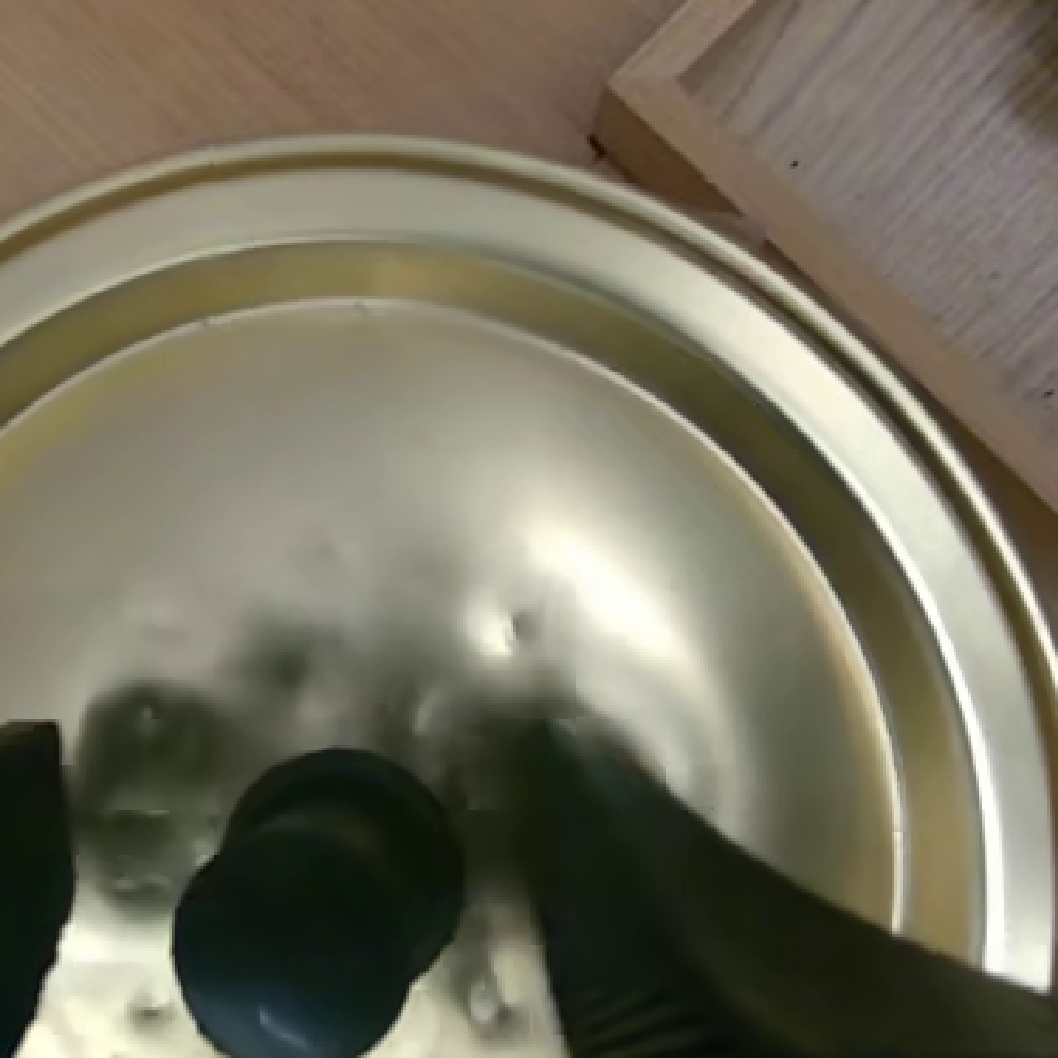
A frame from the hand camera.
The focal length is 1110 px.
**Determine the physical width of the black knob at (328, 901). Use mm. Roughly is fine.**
~21mm.

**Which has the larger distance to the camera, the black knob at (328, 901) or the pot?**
The pot.

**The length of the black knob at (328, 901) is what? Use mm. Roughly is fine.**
~33mm.

